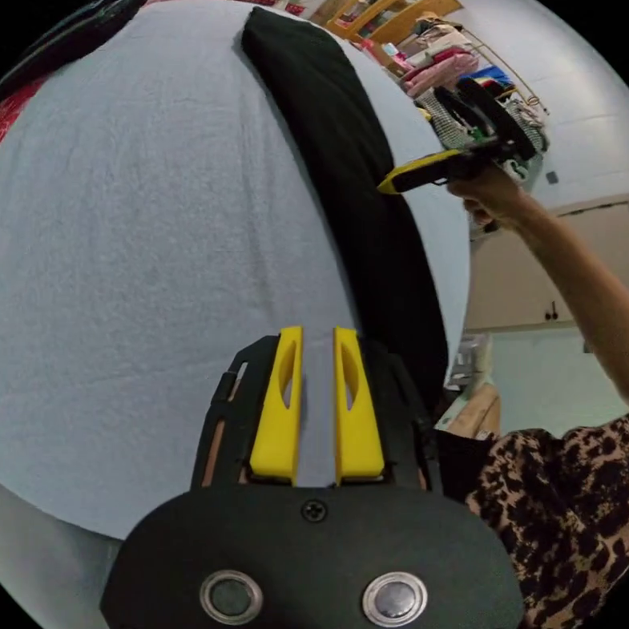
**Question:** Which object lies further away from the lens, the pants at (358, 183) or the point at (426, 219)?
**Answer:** point at (426, 219)

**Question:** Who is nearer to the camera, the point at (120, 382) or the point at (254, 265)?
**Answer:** point at (120, 382)

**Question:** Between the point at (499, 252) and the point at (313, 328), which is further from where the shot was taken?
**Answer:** point at (499, 252)

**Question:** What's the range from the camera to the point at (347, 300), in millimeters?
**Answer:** 220

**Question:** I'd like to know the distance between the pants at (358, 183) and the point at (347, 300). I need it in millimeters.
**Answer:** 117

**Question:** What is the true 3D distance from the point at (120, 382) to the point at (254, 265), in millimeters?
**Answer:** 128

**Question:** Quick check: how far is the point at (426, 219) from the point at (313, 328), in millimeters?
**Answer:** 301

